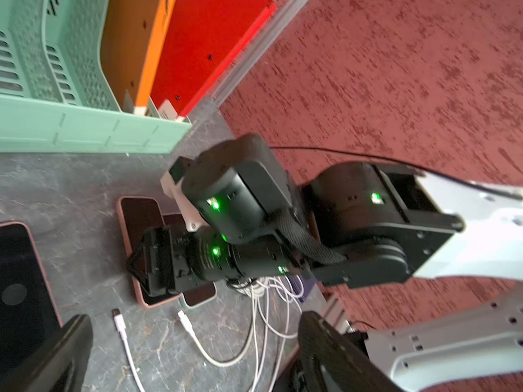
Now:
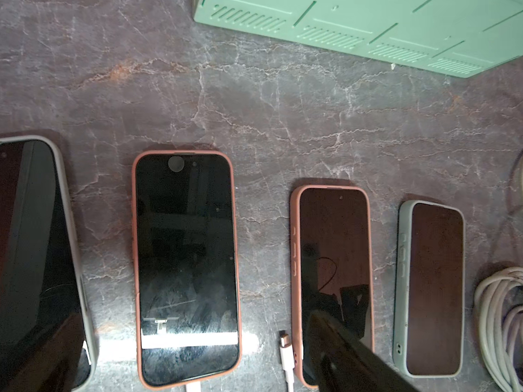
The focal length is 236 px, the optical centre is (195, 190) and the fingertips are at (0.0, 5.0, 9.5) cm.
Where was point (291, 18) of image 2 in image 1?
[48, 142]
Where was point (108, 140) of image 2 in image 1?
out of view
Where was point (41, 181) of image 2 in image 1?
out of view
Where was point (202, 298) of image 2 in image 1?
[25, 321]
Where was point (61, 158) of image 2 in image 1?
out of view
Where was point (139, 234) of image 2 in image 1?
out of view
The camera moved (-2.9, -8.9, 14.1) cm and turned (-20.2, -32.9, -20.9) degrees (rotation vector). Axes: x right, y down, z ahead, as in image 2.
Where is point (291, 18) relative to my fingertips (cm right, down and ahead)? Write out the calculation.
Match in image 1: (48, 142)
Lens distortion: small
Without the rotation = (48, 142) rotated by (20.2, 32.9, 20.9) degrees = (229, 31)
Shift in x = 229 - 291 = -62 px
Pixels from centre = 229 - 195 = 34 px
Depth = (focal length * move right - pixels from centre * move ahead) / shift = (236 * (-2.9) - 34 * 14.1) / (-62) = (-684.4 - 479.4) / (-62) = -1163.8 / (-62) = 18.8 cm
Right of the camera ~ 7.7 cm
Down from the camera ~ -12.9 cm
Offset = (right, down, depth) - fingertips = (7.7, -12.9, 18.8) - (0.0, 5.0, 9.5) = (7.7, -17.9, 9.3) cm
Is that point where the fingertips would close? no
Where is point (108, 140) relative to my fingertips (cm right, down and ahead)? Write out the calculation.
Match in image 1: out of view, so can't triangulate
Estimated depth ~ 16.8 cm
Right of the camera ~ -6.1 cm
Down from the camera ~ -3.3 cm
Offset = (right, down, depth) - fingertips = (-6.1, -3.3, 16.8) - (0.0, 5.0, 9.5) = (-6.1, -8.3, 7.3) cm
Is that point where the fingertips would close? no
